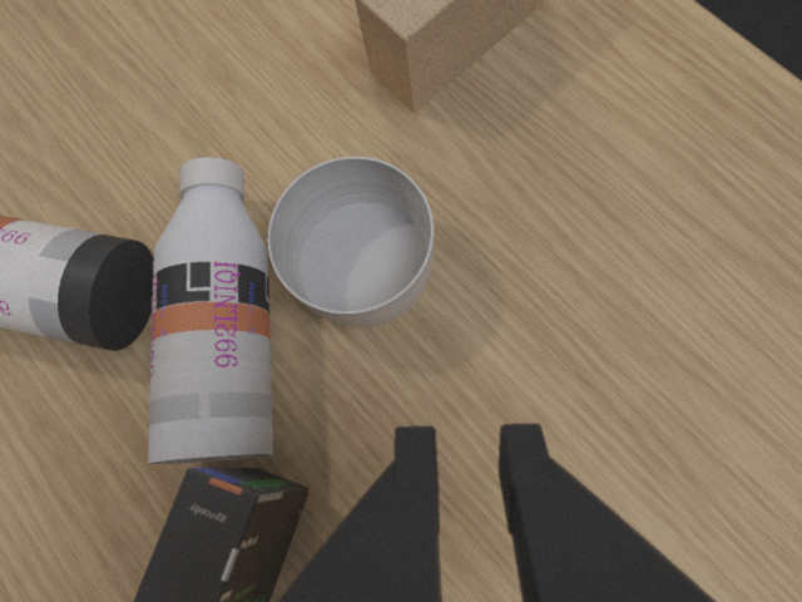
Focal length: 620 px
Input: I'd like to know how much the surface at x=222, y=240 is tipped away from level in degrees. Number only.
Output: 31
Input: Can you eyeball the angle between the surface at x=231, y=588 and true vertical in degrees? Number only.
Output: 0
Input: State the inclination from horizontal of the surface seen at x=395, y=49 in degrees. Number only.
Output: 90
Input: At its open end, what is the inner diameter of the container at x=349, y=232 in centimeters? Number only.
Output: 7.1
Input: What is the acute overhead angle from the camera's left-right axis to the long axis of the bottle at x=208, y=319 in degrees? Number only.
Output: 85
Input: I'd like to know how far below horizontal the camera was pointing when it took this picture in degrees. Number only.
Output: 74
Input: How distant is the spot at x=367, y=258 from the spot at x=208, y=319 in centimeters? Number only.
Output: 8.6
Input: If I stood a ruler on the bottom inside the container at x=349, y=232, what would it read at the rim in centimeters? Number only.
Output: 4.1
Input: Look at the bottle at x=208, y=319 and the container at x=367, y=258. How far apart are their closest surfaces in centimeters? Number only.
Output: 0.6
